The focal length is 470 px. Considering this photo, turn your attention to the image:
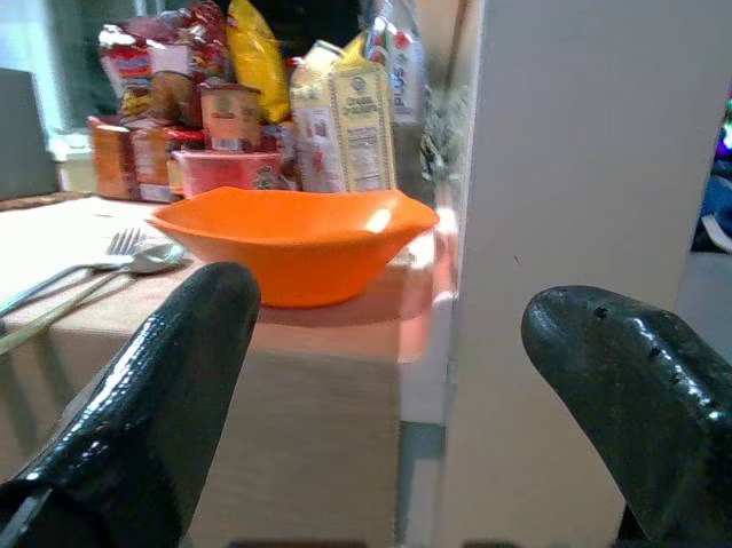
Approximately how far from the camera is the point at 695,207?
19.3 centimetres

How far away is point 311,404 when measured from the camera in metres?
0.256

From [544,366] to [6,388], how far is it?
1.081 ft

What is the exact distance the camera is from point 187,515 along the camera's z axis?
7.0cm

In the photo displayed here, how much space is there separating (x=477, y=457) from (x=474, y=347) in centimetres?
6.7

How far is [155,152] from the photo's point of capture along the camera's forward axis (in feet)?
2.261

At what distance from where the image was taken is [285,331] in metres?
0.286

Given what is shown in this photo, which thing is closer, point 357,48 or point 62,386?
point 62,386

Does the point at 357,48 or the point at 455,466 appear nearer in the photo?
the point at 455,466

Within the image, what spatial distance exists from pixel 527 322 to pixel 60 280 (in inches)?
14.83

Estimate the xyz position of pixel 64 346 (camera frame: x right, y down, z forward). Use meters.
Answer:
(-0.179, 0.043, 0.275)

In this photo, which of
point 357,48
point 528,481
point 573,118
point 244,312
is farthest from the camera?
point 357,48

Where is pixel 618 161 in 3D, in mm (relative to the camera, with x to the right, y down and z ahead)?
(105, -47, 192)

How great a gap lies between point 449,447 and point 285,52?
2.100ft

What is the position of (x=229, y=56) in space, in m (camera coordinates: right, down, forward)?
(-0.197, -0.314, 0.663)

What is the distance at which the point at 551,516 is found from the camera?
0.258 m

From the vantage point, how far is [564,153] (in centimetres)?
19.5

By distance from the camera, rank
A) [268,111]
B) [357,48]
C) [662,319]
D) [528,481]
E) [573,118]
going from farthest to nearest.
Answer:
[268,111]
[357,48]
[528,481]
[573,118]
[662,319]

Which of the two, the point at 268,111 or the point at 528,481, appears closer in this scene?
the point at 528,481

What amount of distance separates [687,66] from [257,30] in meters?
0.616

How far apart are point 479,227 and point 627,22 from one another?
0.096 m

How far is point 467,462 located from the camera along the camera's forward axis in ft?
0.840

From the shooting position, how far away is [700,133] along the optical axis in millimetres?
183
